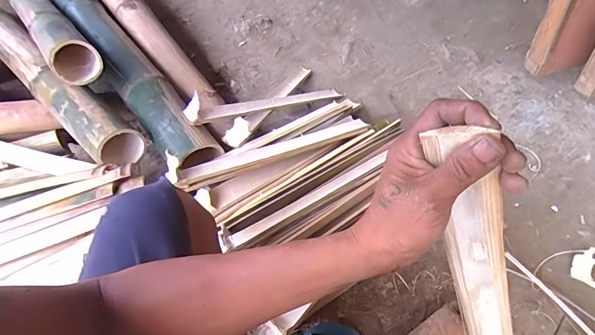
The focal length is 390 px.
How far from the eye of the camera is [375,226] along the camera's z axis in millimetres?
267

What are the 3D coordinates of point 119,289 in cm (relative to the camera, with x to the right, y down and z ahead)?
(-13.9, 9.6, 30.9)

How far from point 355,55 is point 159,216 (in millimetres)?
963

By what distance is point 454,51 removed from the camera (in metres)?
1.176

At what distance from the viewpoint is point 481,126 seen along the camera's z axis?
24.1 cm

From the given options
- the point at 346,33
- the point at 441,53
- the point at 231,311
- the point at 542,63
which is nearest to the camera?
the point at 231,311

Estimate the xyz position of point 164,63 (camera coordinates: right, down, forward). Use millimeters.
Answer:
(-368, -288, 1113)

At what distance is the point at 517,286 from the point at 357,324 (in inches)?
13.39

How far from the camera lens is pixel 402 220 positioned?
0.254 metres

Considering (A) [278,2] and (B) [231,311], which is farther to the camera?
(A) [278,2]

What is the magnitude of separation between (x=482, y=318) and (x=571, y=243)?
57.3 centimetres

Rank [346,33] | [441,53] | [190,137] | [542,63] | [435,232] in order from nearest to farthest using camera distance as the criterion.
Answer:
1. [435,232]
2. [190,137]
3. [542,63]
4. [441,53]
5. [346,33]

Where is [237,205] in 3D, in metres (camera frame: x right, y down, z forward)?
(-0.114, 0.075, 0.751)

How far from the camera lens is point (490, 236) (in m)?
0.298

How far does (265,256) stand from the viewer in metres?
0.299

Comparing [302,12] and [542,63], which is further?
[302,12]

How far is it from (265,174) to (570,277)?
65.5 centimetres

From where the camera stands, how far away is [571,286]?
0.733 metres

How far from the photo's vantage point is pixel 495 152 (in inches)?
9.00

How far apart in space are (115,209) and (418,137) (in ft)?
1.041

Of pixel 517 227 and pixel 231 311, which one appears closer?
pixel 231 311

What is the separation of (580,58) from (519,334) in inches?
28.98

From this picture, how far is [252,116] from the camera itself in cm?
91.6
